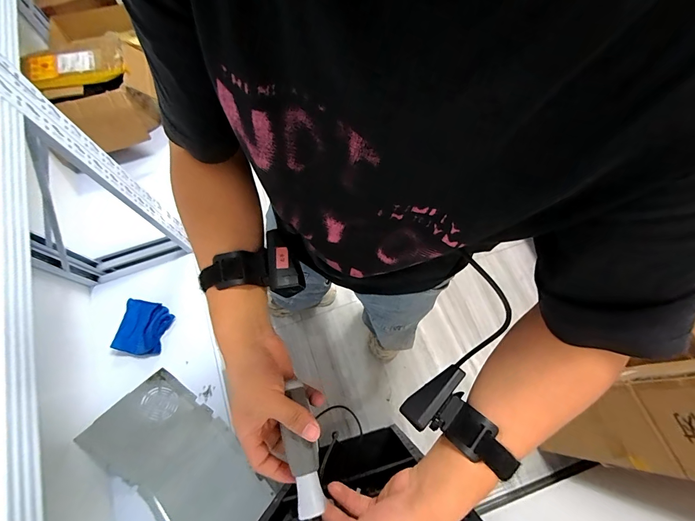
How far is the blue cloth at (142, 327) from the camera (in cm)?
118.9
